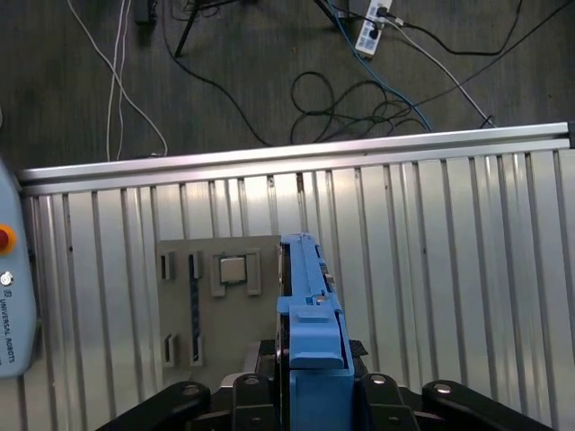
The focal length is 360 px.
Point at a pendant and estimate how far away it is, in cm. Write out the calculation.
Position in the image: (13, 314)
Opposite edges: (18, 183), (18, 376)
Span in the image = 376 - 183 = 193 px
Real span ≈ 24.4 cm
Depth = focal length · real span / span in the image = 360 · 24.4 / 193 = 45.5 cm
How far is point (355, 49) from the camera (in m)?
1.332
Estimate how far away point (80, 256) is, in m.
0.480
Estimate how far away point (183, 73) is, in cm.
133.3
